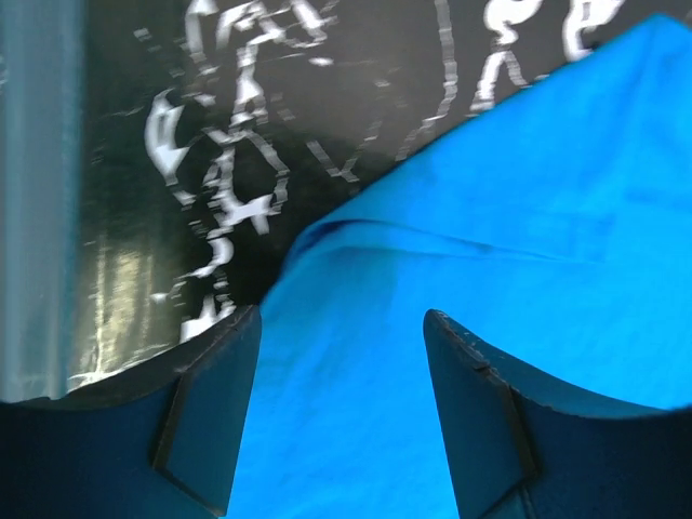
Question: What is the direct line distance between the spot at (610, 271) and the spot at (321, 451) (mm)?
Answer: 165

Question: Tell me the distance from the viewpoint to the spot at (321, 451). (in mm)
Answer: 182

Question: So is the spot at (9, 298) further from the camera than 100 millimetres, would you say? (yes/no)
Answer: yes

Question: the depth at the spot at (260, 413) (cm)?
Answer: 17.2

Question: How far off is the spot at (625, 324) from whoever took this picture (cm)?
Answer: 21.8

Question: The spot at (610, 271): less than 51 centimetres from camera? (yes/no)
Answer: yes

